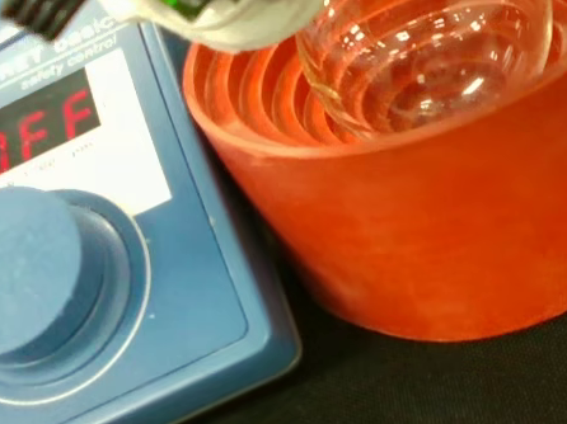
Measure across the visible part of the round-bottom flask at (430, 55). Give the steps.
Physical size ≈ 4.7 cm
Opposite edges: (299, 55), (547, 55)
Size in pixels = 547 - 299 = 248 px
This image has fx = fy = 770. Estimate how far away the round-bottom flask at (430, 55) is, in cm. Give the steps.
Distance from the camera = focal length * physical size / size in pixels = 770 * 4.7 / 248 = 14.6 cm
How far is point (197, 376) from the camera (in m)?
0.132
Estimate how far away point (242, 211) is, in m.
0.146
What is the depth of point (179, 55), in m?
0.159
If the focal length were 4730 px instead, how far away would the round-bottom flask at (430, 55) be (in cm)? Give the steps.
Distance from the camera = focal length * physical size / size in pixels = 4730 * 4.7 / 248 = 89.6 cm
